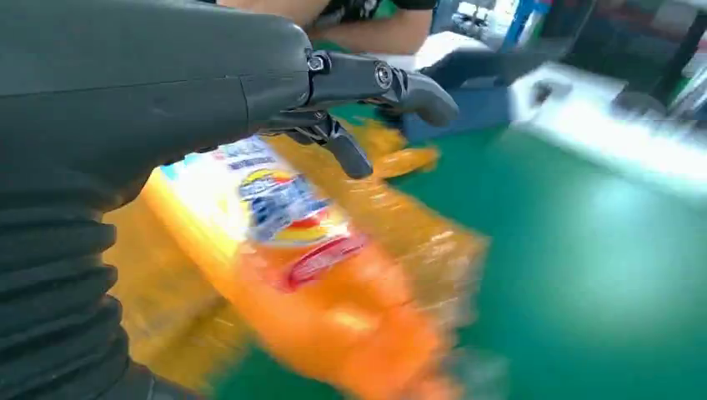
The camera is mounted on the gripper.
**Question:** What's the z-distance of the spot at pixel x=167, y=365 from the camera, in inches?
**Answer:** ~7.1 inches.

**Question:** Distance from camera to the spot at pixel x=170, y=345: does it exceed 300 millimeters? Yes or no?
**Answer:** No.

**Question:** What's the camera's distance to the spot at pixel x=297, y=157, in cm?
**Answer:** ~35.7 centimeters.

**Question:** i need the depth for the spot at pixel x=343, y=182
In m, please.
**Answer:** ~0.333 meters.

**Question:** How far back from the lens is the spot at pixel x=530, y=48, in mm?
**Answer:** ~429 millimeters.

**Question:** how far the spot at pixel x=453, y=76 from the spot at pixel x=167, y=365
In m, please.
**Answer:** ~0.396 meters.

